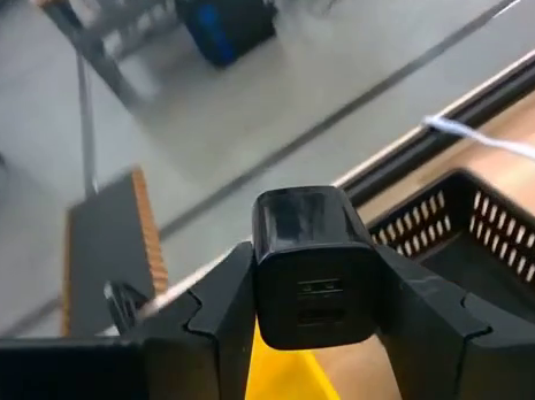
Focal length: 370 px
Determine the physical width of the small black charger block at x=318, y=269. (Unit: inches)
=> Maybe 1.2 inches.
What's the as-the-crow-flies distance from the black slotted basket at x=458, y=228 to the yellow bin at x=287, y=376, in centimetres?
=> My estimate is 16.4 centimetres.
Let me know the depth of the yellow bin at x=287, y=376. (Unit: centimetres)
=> Looks like 25.9 centimetres.
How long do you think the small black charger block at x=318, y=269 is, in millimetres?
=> I'd put the small black charger block at x=318, y=269 at 45 millimetres.
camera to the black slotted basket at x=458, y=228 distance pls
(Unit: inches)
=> 10.9 inches from the camera.
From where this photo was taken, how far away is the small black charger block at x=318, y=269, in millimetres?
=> I'd say 90 millimetres.
